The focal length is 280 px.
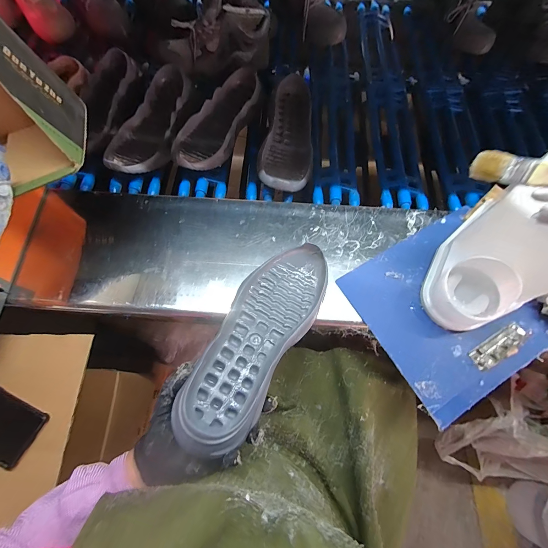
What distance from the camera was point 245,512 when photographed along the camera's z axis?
212 millimetres

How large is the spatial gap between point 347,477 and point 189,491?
12.44 inches

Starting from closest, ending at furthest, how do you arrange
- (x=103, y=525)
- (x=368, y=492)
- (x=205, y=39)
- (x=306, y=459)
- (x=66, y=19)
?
1. (x=103, y=525)
2. (x=368, y=492)
3. (x=306, y=459)
4. (x=205, y=39)
5. (x=66, y=19)

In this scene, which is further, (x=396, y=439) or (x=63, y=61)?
(x=63, y=61)

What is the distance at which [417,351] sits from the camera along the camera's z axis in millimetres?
427

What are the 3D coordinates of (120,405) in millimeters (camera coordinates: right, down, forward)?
(-354, 304, 645)

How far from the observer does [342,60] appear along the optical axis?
2.533ft

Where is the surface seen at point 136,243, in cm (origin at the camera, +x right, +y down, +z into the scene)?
(-24.6, -5.4, 49.9)

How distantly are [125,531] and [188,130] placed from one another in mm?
653

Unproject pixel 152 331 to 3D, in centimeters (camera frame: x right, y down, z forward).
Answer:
(-41.7, 19.7, 95.9)

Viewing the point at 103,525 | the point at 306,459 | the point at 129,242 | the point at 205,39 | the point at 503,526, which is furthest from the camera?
the point at 503,526

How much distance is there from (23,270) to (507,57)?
1288mm

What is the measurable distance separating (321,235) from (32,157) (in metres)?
0.489

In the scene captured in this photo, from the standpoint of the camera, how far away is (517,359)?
0.412 m

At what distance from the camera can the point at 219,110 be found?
25.45 inches

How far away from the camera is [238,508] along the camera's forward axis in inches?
8.48

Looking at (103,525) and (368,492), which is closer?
(103,525)

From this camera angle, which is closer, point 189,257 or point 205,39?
point 189,257

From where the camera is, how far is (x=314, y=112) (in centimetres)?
66.9

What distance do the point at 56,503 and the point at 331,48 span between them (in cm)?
106.2

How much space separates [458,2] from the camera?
708 millimetres

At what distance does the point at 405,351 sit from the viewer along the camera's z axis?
0.425 m

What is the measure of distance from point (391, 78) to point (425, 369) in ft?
2.441
